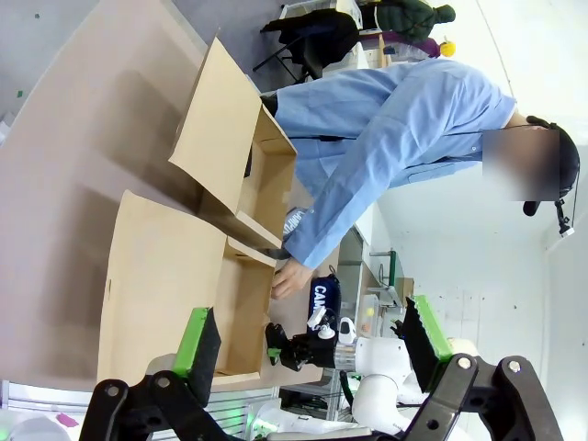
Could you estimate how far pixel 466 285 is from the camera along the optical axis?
10.299 ft

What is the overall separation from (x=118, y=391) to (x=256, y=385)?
30.10 inches

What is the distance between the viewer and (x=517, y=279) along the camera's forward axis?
2.936 meters

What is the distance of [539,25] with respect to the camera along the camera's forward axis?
1.632 metres

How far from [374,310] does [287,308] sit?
142.0 cm

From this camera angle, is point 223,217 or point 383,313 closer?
point 223,217

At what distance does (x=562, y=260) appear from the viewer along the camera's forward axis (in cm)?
259.6

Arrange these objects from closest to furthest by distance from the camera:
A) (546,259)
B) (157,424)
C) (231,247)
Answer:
(157,424) < (231,247) < (546,259)

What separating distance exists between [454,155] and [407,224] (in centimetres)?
289.5

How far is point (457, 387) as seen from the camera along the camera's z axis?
79 millimetres

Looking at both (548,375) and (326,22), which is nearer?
(326,22)

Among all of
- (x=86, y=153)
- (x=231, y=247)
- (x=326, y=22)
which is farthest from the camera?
(x=326, y=22)

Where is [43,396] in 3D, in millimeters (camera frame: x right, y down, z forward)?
(-418, 285, 388)

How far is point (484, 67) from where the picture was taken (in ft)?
7.172

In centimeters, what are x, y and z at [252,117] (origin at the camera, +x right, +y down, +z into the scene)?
(-7.7, -20.1, 59.3)

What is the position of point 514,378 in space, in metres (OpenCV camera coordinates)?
(0.066, 0.046, 0.077)

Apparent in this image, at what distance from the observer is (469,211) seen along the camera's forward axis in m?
3.122

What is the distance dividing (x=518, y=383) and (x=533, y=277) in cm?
375.9

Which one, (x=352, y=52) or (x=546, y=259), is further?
(x=546, y=259)

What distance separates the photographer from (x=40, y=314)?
311mm

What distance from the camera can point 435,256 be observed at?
343.1cm

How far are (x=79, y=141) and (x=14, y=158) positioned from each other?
99mm

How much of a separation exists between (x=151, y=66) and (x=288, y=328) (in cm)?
74.7
